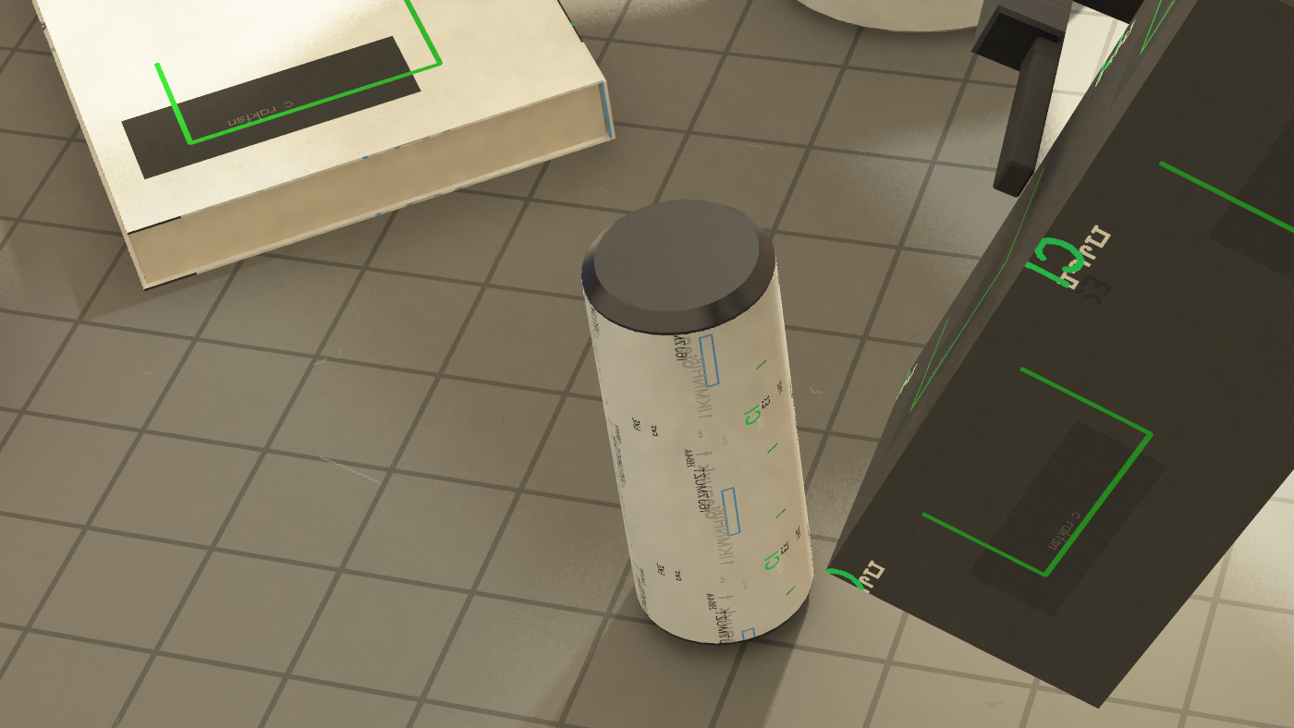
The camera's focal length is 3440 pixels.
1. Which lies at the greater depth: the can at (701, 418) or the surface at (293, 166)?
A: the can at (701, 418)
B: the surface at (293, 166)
B: the surface at (293, 166)
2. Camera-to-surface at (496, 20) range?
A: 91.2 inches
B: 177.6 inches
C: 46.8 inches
C: 46.8 inches
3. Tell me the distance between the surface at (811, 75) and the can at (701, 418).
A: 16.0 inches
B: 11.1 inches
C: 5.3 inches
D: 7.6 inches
B: 11.1 inches
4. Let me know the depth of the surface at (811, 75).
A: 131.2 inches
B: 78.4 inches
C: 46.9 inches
C: 46.9 inches
